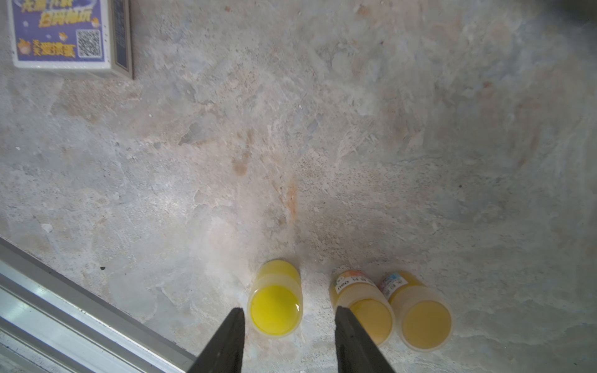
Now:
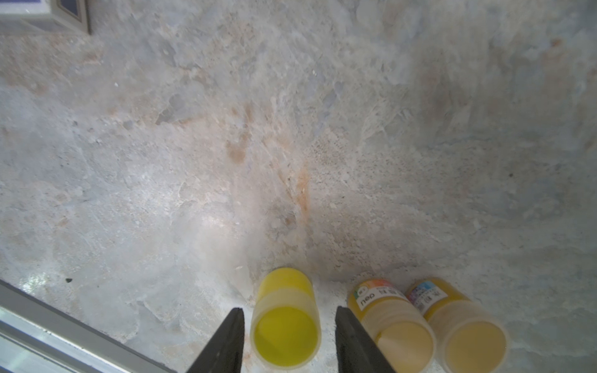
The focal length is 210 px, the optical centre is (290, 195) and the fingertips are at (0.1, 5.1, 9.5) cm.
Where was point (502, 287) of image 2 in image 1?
[460, 280]
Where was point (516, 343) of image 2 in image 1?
[476, 331]
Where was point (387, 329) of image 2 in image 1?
[355, 305]
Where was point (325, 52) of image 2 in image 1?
[309, 92]
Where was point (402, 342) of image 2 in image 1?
[367, 315]
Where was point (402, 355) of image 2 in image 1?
[367, 327]
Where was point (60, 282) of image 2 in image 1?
[95, 270]
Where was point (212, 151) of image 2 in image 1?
[221, 165]
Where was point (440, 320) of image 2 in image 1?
[399, 300]
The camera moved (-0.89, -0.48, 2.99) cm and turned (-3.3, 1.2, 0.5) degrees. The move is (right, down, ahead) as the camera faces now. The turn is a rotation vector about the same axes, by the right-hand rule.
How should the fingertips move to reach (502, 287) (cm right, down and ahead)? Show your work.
Same point in image 1: (460, 280)
Lens distortion: small
Corrected for the turn = (460, 280) rotated by (3.3, -1.2, -0.5) degrees = (450, 264)
Shift in x = 450 − 502 = -52 px
Pixels from centre = 450 − 290 = 160 px
Depth = (focal length × move right − pixels from centre × move ahead) ÷ shift = (210 × (-0.89) − 160 × 2.99) ÷ (-52) = (-186.9 − 478.4) ÷ (-52) = -665.3 ÷ (-52) = 12.8 cm
Right of the camera ≈ 13.1 cm
Down from the camera ≈ 5.2 cm
Offset = (right, down, depth) − fingertips = (13.1, 5.2, 12.8) − (0.1, 5.1, 9.5) = (13.0, 0.1, 3.3) cm
Is that point where the fingertips would close? no
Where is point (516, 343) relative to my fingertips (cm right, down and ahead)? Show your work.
Same point in image 1: (476, 331)
Lens distortion: small
Corrected for the turn = (476, 331) rotated by (3.3, -1.2, -0.5) degrees = (463, 311)
Shift in x = 463 − 516 = -53 px
Pixels from centre = 463 − 290 = 173 px
Depth = (focal length × move right − pixels from centre × move ahead) ÷ shift = (210 × (-0.89) − 173 × 2.99) ÷ (-53) = (-186.9 − 517.27) ÷ (-53) = -704.17 ÷ (-53) = 13.3 cm
Right of the camera ≈ 14.5 cm
Down from the camera ≈ 8.8 cm
Offset = (right, down, depth) − fingertips = (14.5, 8.8, 13.3) − (0.1, 5.1, 9.5) = (14.4, 3.7, 3.8) cm
Is that point where the fingertips would close? no
